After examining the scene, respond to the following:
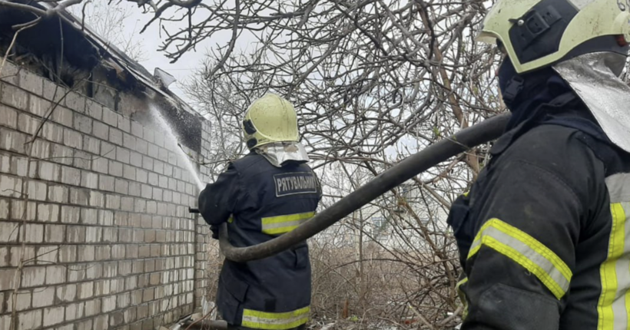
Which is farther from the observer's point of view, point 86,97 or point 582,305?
point 86,97

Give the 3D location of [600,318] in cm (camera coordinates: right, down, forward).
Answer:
(66, 36, 117)

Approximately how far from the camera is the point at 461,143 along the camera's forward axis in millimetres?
1916

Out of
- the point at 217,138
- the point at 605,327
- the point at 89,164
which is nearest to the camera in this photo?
the point at 605,327

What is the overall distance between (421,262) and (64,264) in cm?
285

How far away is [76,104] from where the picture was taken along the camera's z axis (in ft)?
13.3

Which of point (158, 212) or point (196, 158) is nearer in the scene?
point (158, 212)

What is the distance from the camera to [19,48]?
11.2 ft

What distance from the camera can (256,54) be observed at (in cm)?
493

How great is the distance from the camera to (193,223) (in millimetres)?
6875

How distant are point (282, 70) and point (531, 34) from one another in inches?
138

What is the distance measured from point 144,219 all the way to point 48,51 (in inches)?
82.4

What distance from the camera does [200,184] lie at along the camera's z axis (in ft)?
23.1

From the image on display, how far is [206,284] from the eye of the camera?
7.19 m

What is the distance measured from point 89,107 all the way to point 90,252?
1.22 metres

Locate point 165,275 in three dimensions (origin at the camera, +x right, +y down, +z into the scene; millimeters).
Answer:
(-1726, 1283, 5797)

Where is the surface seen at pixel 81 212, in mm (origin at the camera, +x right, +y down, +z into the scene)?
(-1873, 380, 4031)

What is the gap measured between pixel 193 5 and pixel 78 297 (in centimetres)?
257

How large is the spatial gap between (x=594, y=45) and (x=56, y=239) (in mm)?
3633

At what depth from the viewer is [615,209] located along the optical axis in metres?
1.18

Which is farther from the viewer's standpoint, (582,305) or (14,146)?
(14,146)

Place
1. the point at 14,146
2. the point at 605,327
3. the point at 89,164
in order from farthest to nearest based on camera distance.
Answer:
the point at 89,164, the point at 14,146, the point at 605,327

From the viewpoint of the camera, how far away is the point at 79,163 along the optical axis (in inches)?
159
